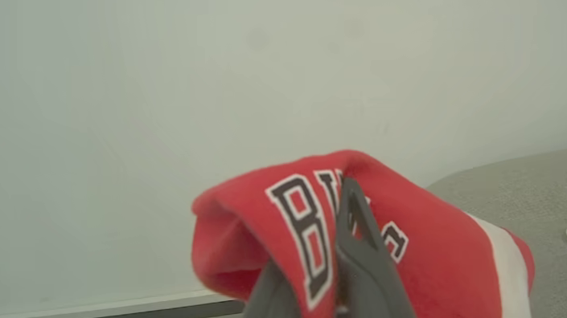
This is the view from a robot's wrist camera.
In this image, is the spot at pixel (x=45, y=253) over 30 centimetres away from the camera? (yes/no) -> yes
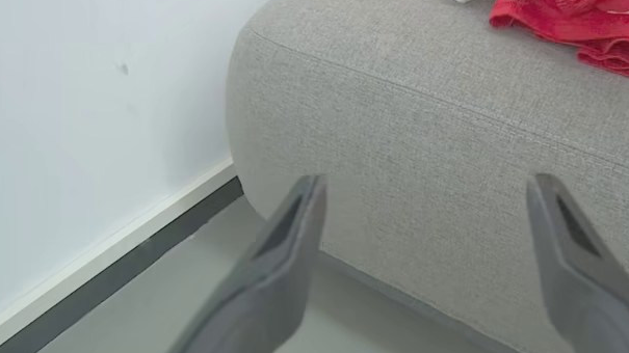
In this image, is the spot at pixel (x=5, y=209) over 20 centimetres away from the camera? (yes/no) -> yes
